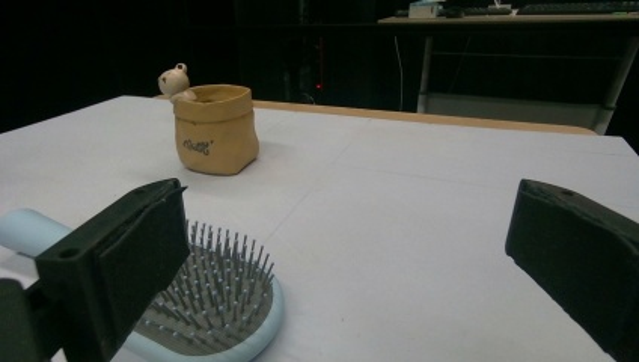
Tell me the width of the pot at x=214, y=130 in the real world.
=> Around 7.9 centimeters across.
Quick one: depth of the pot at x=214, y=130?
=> Looks like 30.7 centimeters.
